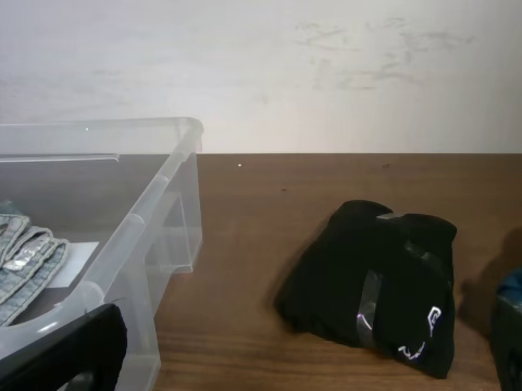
(1) How far should you strafe to line up with the black garment near (387, 244)?
Solution: Right: 8.3 centimeters.
(2) What forward advance puts the fingertips level with the black garment near (387, 244)?
Solution: Approximately 19.3 centimeters.
